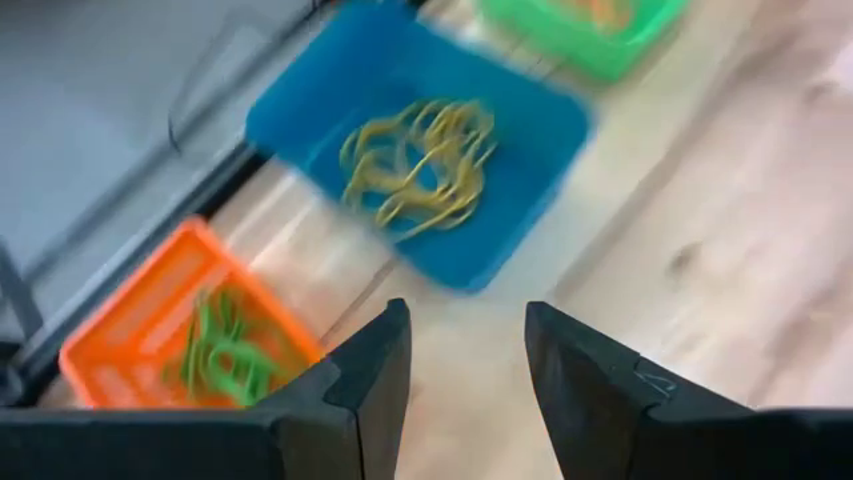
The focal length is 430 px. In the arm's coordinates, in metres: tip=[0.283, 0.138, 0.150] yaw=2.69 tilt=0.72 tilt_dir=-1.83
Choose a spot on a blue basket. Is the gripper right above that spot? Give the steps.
Blue basket: at (377, 64)
Spot straight below the gripper: (493, 367)
Gap right in the image ≈ -0.074 m
Gap up in the image ≈ 0.221 m
Image right, in the arm's axes = (cos(yaw), sin(yaw)) = (cos(2.69), sin(2.69)) = (-0.900, 0.436)
Image up, in the arm's axes = (-sin(yaw), cos(yaw)) = (-0.436, -0.900)
Move = gap right × image right + gap up × image up = -0.074 × (-0.900, 0.436) + 0.221 × (-0.436, -0.900) = (-0.030, -0.231) m
Goal = tip + move = (0.283, 0.138) + (-0.030, -0.231) = (0.253, -0.093) m
Length of the move = √((-0.030)² + (-0.231)²) = 0.233 m
Lined up (within 0.02 m)? 0.233 ≥ 0.02, so no
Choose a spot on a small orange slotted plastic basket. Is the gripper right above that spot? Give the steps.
Small orange slotted plastic basket: at (120, 351)
Spot straight below the gripper: (493, 367)
Gap right in the image ≈ -0.237 m
Gap up in the image ≈ 0.012 m
Image right, in the arm's axes = (cos(yaw), sin(yaw)) = (cos(2.69), sin(2.69)) = (-0.900, 0.436)
Image up, in the arm's axes = (-sin(yaw), cos(yaw)) = (-0.436, -0.900)
Move = gap right × image right + gap up × image up = -0.237 × (-0.900, 0.436) + 0.012 × (-0.436, -0.900) = (0.208, -0.114) m
Goal = tip + move = (0.283, 0.138) + (0.208, -0.114) = (0.491, 0.024) m
Length of the move = √(0.208² + (-0.114)²) = 0.237 m
Lined up (within 0.02 m)? 0.237 ≥ 0.02, so no
